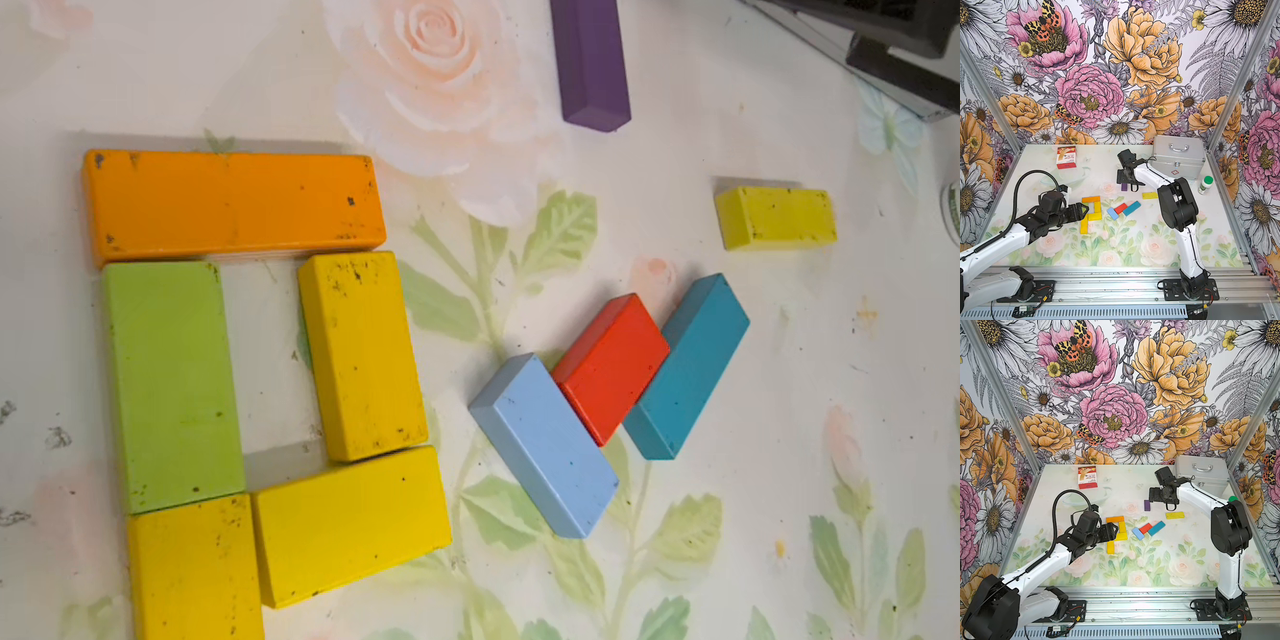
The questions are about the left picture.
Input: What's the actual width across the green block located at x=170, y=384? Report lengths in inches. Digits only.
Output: 1.2
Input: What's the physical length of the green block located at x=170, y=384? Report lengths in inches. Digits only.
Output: 2.4
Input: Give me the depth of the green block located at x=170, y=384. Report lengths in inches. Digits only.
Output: 6.6
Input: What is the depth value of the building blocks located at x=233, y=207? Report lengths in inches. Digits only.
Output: 7.4
